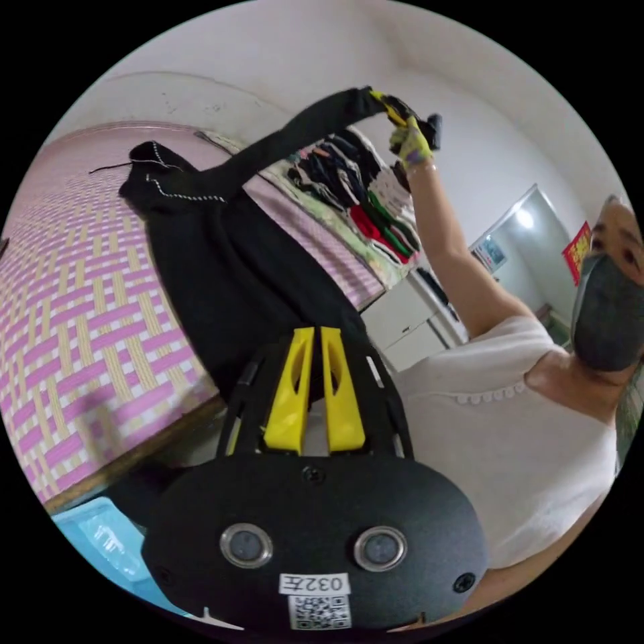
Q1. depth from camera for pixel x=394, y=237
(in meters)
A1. 0.705 m.

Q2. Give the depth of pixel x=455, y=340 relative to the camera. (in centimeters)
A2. 130.6 cm.

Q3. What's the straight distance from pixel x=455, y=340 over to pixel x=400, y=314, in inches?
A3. 20.3 in.

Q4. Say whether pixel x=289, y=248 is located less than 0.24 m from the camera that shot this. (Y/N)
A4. N.

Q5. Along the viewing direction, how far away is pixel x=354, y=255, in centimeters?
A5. 66.4 cm.

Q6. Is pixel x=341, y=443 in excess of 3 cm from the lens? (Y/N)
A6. Y.

